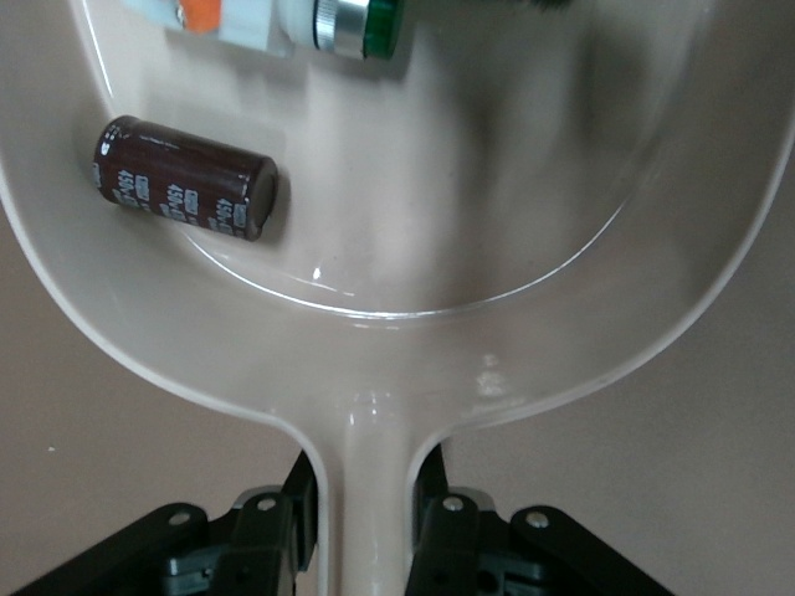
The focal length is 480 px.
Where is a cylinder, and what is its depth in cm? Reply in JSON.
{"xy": [162, 170], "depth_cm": 15.9}
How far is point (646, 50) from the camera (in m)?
0.164
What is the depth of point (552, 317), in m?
0.166
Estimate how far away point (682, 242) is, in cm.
14.8
